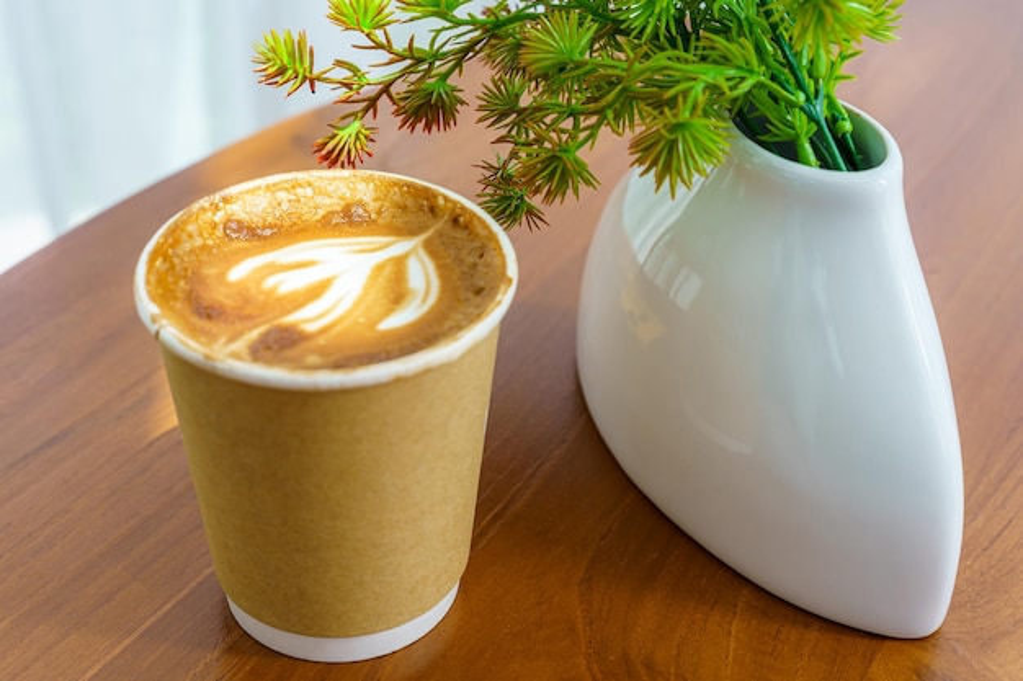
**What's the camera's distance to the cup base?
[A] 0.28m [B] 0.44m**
B

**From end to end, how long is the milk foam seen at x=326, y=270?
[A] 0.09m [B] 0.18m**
A

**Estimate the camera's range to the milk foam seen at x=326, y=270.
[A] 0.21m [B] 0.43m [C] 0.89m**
B

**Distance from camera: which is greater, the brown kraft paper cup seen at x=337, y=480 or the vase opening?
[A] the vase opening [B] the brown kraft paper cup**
A

